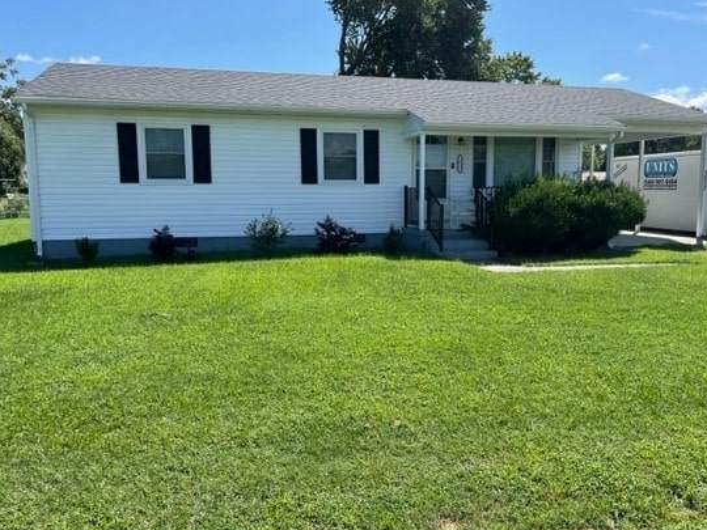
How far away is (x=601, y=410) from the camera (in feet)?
13.9

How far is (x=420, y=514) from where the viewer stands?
313cm

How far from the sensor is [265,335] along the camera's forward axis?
5.73m

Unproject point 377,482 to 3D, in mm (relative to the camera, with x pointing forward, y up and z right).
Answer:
(3398, -1223, 137)

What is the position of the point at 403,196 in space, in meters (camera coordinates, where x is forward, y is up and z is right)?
(13.64, 1.53, 1.14)

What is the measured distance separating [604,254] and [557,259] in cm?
134

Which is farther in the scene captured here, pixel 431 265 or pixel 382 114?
pixel 382 114

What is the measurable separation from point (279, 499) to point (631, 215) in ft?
38.2

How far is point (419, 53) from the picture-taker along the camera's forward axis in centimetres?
3084

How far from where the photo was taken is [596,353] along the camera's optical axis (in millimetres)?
5312

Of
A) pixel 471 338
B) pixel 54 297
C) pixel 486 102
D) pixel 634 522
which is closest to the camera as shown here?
pixel 634 522

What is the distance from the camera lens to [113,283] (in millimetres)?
8256

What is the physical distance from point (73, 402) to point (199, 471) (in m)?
1.38

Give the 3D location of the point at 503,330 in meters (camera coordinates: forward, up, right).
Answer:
(5.97, -0.65, 1.49)

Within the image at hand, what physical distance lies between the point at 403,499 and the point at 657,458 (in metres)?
1.63

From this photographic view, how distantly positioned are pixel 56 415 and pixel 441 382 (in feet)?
8.96

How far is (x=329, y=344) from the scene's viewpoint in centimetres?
547

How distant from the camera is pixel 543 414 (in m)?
4.19

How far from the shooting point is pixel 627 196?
12687mm

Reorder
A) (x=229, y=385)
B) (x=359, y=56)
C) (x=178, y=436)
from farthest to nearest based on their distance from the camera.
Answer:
(x=359, y=56) > (x=229, y=385) > (x=178, y=436)

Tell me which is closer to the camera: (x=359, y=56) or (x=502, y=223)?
(x=502, y=223)

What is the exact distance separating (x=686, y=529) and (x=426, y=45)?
1199 inches
